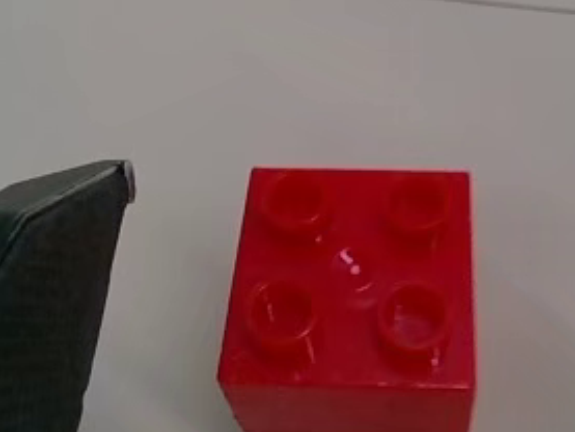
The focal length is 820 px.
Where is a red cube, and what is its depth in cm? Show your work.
Pixel: (347, 347)
Opposite edges: (228, 319), (472, 323)
Apparent size = sqrt((472 - 228)**2 + (323 - 319)**2) = 244 px
Real size ~ 3.1 cm
Depth = focal length * real size / apparent size = 820 * 3.1 / 244 = 10.4 cm
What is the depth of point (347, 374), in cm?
9.9
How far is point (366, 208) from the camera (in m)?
0.112
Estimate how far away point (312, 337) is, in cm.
10.2
